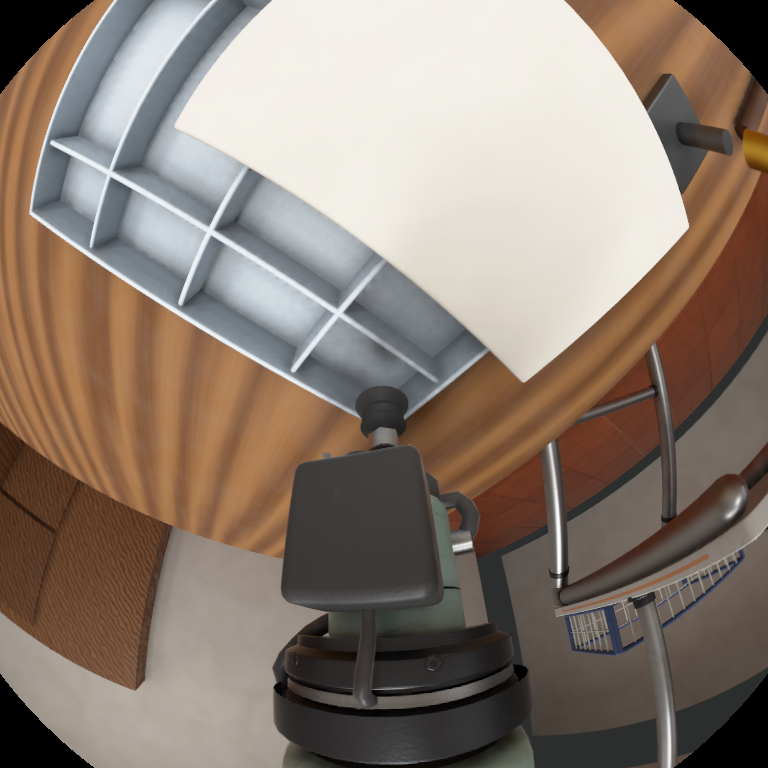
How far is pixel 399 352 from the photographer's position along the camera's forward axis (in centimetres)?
13.3

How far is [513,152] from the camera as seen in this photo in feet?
0.212

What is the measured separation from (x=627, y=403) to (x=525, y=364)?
2.390 feet

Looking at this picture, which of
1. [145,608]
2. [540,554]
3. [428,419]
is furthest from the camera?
[540,554]

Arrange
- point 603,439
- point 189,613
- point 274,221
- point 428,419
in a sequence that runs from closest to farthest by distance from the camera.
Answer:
1. point 274,221
2. point 428,419
3. point 189,613
4. point 603,439

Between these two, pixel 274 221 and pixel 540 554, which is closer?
pixel 274 221

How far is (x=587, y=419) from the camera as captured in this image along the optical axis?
0.588m

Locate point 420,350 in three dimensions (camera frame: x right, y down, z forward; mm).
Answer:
(20, -18, 154)

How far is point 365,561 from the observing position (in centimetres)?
4.7

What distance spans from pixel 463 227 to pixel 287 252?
0.079 m

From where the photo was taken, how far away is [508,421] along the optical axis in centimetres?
21.3

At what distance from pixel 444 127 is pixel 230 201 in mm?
79

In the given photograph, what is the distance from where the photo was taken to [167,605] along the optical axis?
111.6cm

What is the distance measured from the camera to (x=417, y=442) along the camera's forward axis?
8.70 inches

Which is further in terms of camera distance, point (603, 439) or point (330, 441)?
point (603, 439)

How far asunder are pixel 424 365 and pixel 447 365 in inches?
0.52

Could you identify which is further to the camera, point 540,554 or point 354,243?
point 540,554

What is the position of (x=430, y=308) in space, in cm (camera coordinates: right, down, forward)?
(2.4, -3.8, 14.2)

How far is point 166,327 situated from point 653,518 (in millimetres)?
3842

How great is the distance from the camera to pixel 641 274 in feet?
0.294

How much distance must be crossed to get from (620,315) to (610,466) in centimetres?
278.0

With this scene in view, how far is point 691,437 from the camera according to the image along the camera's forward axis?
182.9 cm

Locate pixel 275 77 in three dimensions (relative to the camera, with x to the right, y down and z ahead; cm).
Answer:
(-3.2, -8.9, 4.6)
